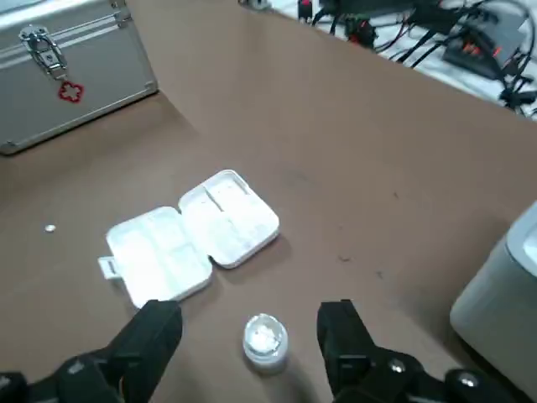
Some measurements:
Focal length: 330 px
From the lens, the medicine bottle @ 265,340 is about 227 mm away.
The estimated width of the medicine bottle @ 265,340 is 32 mm.
The real-world distance between the open medicine box @ 193,240 and the medicine bottle @ 265,340 is approximately 138 mm.
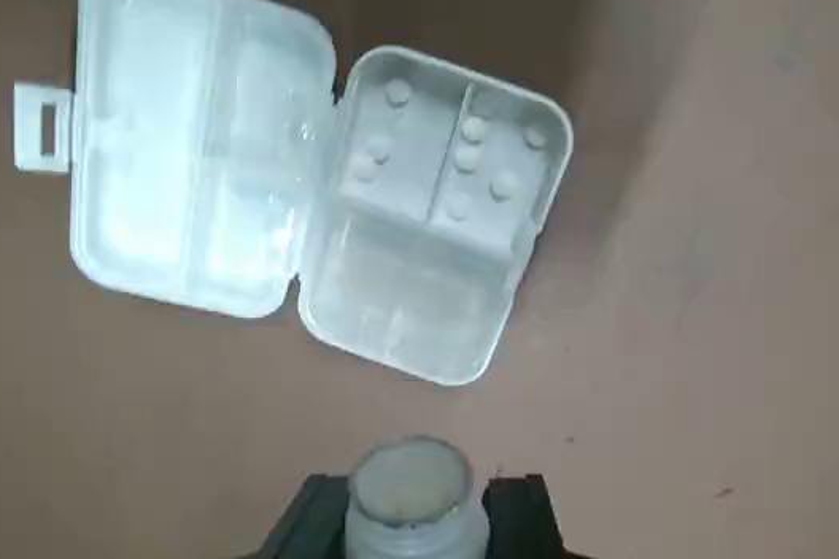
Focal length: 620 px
From the lens, the small white medicine bottle @ 409,551 is about 110 mm away.
The estimated width of the white medicine box @ 423,227 is 107 mm.
The real-world distance between the white medicine box @ 423,227 and the small white medicine bottle @ 409,551 is approximately 125 mm.
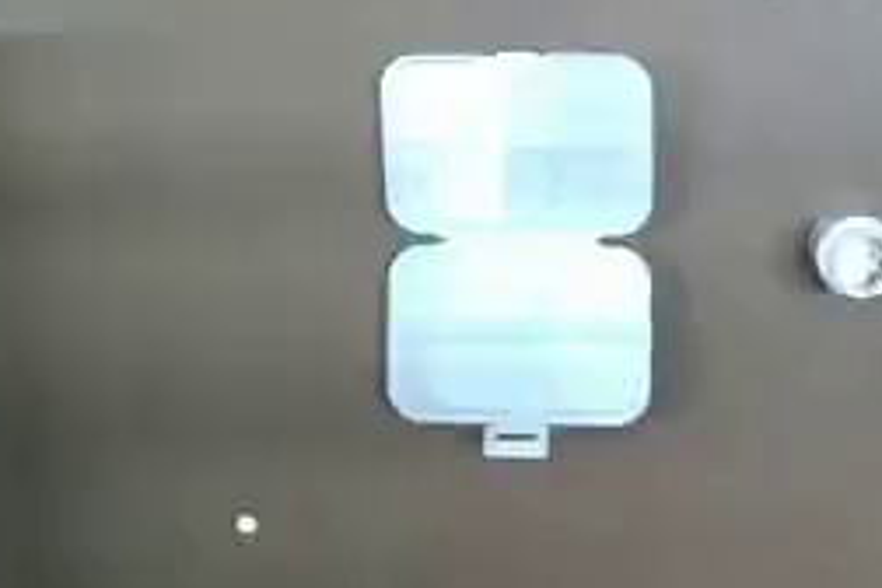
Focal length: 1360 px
From the lens, the medicine box @ 512,250 is about 565 mm away.
The estimated width of the medicine box @ 512,250 is 98 mm.
The real-world distance between the medicine box @ 512,250 and the medicine bottle @ 859,257 is approximately 142 mm.
